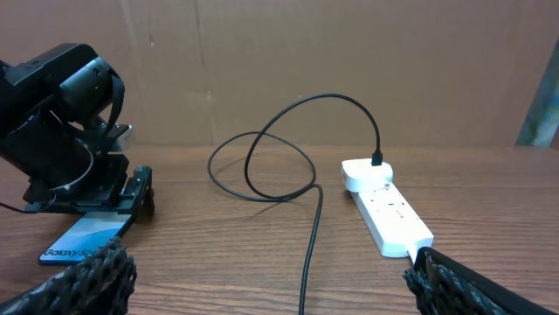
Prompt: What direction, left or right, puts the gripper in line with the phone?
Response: Left.

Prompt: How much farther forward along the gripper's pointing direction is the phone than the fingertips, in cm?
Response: 23.3 centimetres.

